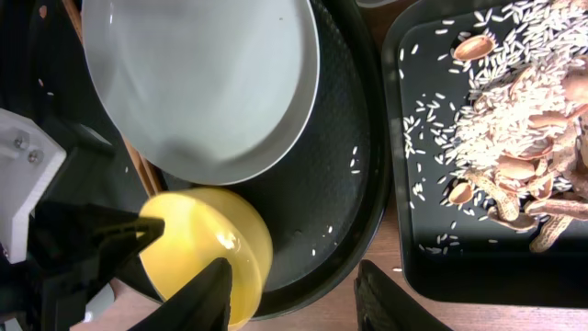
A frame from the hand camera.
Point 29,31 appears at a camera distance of 10 in.
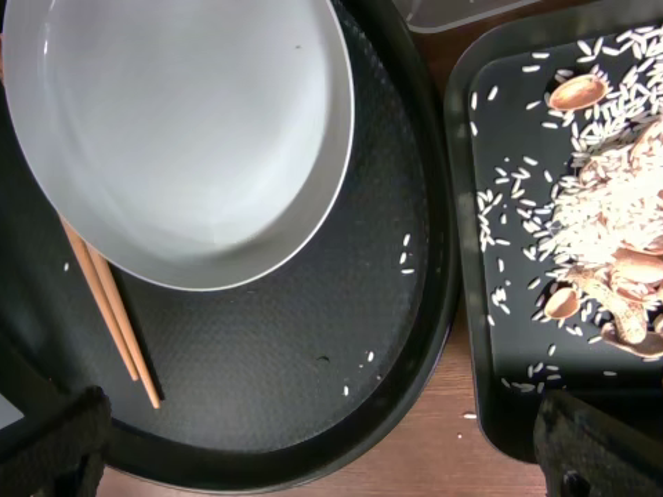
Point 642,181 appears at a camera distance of 7 in.
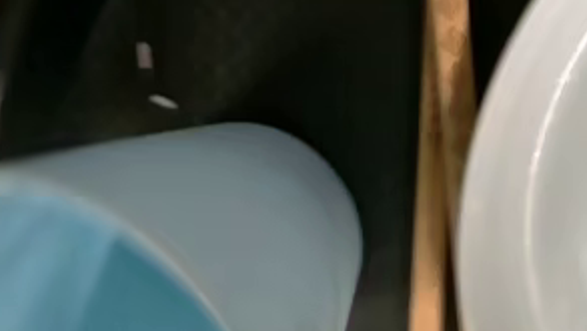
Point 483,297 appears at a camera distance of 5 in.
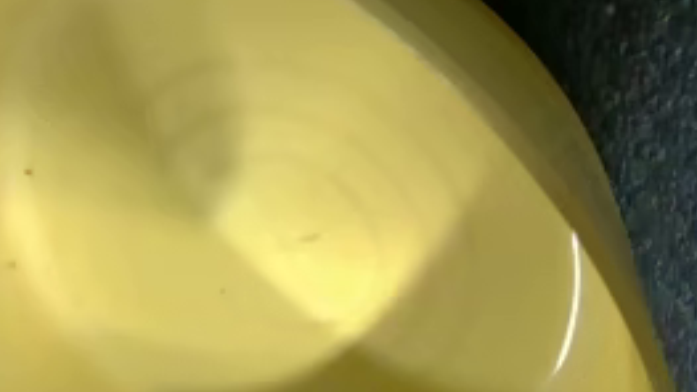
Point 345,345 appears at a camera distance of 5 in.
